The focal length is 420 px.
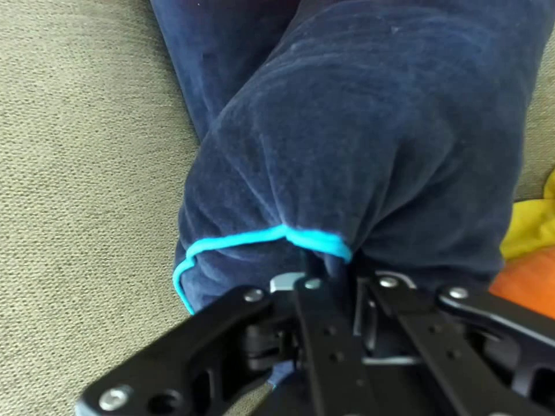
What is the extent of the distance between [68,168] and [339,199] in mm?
247

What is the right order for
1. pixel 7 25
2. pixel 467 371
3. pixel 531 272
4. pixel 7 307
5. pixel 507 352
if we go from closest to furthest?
pixel 467 371, pixel 507 352, pixel 7 307, pixel 7 25, pixel 531 272

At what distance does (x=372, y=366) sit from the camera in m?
0.10

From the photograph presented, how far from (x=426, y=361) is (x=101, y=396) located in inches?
2.60

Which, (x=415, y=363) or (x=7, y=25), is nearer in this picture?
(x=415, y=363)

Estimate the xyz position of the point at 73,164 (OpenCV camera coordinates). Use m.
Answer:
(-0.154, -0.033, 0.313)

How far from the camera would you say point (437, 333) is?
0.10m

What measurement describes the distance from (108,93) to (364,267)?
0.941 feet

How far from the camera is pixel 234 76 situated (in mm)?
362

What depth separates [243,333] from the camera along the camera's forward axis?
0.363 feet

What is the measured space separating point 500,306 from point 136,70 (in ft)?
1.15

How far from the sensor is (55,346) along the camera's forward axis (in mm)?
290

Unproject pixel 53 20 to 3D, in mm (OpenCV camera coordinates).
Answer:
(-178, -150, 329)

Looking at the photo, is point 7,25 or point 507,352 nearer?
point 507,352

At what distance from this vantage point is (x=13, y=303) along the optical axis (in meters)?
0.27

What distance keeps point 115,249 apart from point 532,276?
1.159 feet

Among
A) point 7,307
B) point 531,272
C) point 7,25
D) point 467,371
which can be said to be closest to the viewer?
point 467,371

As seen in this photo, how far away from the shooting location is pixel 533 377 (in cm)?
10.6

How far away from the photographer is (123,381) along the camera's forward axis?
8.6 centimetres

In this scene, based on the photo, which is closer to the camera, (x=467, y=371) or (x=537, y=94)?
(x=467, y=371)

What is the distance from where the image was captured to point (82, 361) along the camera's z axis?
30.5 centimetres

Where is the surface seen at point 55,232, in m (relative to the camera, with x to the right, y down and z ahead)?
(-0.160, 0.018, 0.296)

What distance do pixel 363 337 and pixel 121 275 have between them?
246 mm
